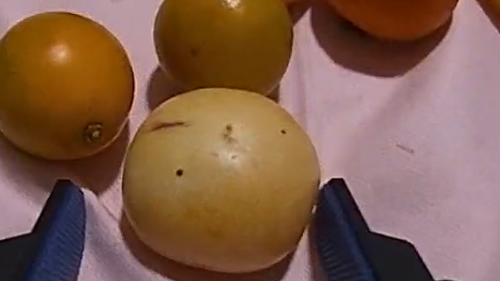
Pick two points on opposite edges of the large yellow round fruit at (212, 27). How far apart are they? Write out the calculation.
Physical size ~ 3.5 cm
Edge pixels: (155, 24), (292, 32)
Apparent size = sqrt((292 - 155)**2 + (32 - 24)**2) = 137 px
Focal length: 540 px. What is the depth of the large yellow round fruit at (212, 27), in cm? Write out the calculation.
Distance from the camera = focal length * physical size / apparent size = 540 * 3.5 / 137 = 13.8 cm
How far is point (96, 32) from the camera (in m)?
0.13
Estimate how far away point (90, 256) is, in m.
0.12
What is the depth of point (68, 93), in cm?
11.8
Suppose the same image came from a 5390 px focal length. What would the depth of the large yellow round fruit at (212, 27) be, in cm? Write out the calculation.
Distance from the camera = focal length * physical size / apparent size = 5390 * 3.5 / 137 = 137.7 cm
